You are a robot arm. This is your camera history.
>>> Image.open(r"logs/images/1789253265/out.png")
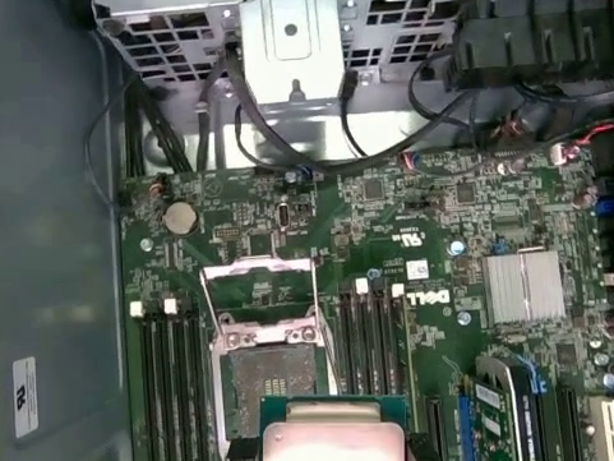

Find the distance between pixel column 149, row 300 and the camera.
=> roughly 31.4cm
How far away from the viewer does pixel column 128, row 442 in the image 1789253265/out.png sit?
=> roughly 30.3cm
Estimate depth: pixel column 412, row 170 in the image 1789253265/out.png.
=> roughly 32.6cm
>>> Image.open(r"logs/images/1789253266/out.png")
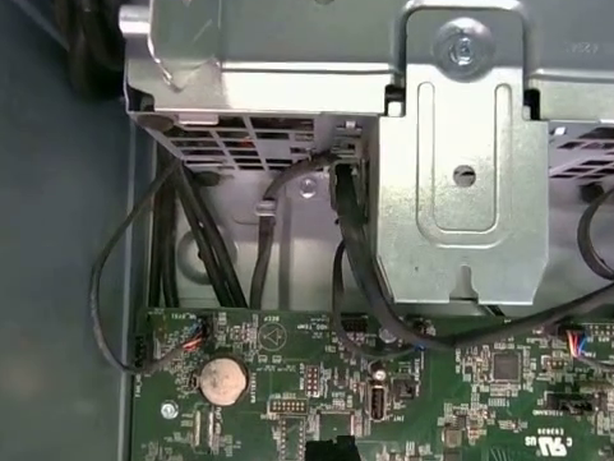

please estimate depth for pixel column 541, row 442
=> roughly 21.6cm
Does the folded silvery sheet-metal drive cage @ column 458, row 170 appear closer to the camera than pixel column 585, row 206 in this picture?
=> yes
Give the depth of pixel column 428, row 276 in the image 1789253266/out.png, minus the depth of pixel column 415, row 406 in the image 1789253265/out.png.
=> -16.0cm
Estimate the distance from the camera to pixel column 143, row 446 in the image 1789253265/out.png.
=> roughly 30.3cm
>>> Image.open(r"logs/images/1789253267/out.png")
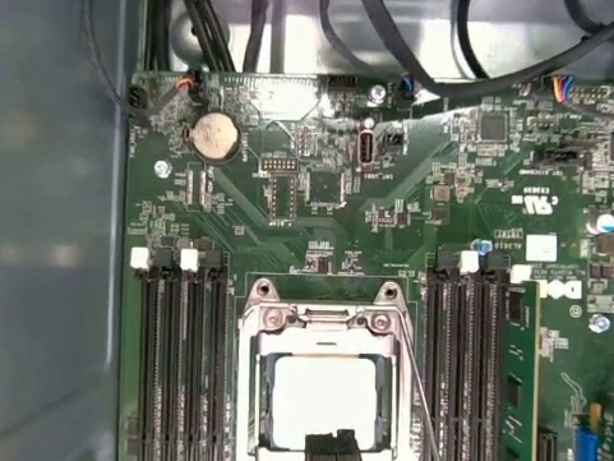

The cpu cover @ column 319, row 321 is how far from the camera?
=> roughly 21.6cm
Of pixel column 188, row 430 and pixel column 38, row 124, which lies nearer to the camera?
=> pixel column 38, row 124
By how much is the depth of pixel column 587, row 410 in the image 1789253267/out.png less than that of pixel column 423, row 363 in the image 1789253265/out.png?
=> 9.2cm
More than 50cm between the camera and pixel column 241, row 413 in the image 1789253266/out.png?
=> no
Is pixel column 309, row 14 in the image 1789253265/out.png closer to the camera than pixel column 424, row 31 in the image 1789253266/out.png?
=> no
